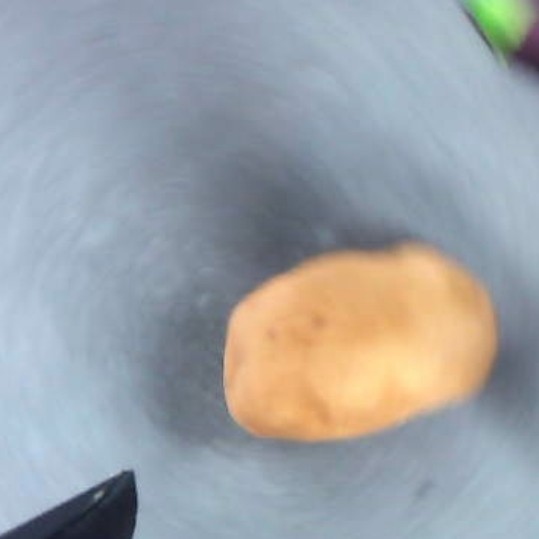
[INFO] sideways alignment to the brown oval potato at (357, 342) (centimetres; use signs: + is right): -0.4
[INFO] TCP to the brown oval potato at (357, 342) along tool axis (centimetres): 8.5
